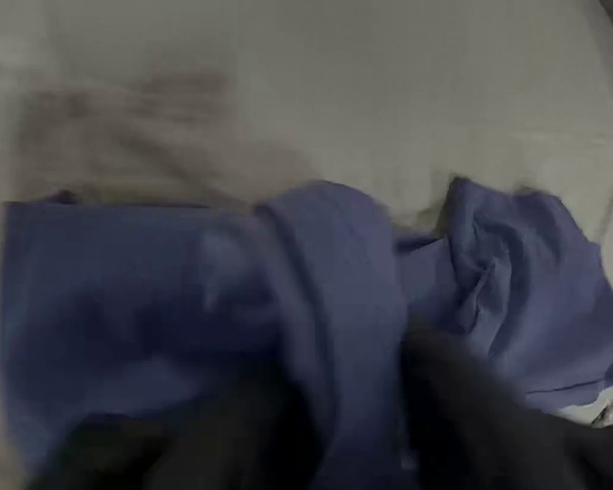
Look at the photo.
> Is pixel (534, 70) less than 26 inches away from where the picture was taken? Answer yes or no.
Yes.
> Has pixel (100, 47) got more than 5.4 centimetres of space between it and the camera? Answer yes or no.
Yes.
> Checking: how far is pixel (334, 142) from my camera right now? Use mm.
179 millimetres.
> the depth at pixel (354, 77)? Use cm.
18.8 centimetres.
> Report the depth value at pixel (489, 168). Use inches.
9.1 inches.
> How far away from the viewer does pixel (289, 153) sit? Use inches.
6.6 inches.
